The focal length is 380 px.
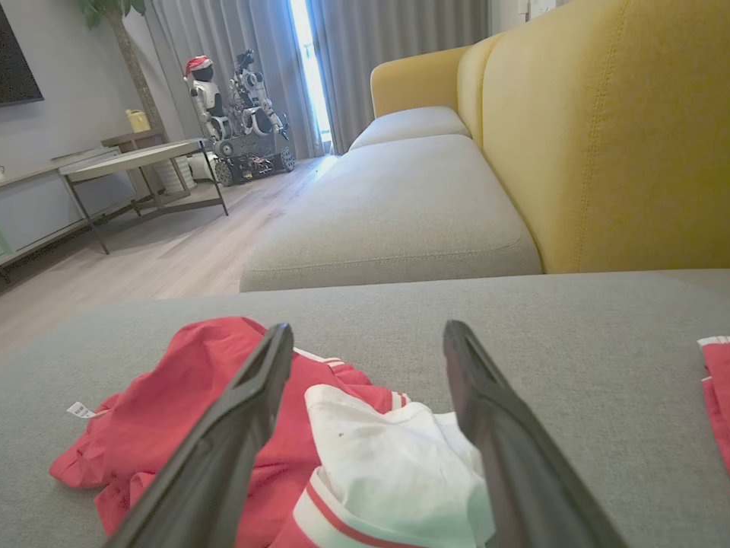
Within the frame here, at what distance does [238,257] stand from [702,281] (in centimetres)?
164.5

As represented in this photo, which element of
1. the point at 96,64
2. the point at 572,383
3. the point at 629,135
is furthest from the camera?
the point at 96,64

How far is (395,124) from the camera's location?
212.2cm

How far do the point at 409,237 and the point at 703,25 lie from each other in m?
0.444

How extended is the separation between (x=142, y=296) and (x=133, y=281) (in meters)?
0.220

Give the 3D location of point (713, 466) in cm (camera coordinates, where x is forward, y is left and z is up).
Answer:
(20.4, -20.6, -11.3)

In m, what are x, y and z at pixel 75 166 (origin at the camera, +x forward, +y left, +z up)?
(2.169, 1.682, 0.626)

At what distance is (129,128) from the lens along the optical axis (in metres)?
3.157

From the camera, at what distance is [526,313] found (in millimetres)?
367

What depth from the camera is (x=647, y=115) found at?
454mm

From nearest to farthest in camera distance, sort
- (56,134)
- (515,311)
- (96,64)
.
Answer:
(515,311) < (56,134) < (96,64)

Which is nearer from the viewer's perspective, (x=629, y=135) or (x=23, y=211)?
(x=629, y=135)

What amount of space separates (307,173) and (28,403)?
3015mm

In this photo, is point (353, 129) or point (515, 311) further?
point (353, 129)

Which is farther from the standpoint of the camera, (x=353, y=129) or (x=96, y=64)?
(x=353, y=129)

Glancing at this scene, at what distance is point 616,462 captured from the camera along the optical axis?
21.6 cm

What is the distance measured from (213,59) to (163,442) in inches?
163.94

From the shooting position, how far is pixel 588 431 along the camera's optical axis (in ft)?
0.780

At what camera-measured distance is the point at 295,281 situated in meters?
0.680

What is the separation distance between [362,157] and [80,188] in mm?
1971

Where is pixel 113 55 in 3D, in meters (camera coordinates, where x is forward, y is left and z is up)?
(3.120, 2.067, 1.799)

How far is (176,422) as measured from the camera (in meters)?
0.234

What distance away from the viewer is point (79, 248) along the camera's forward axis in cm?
232.9
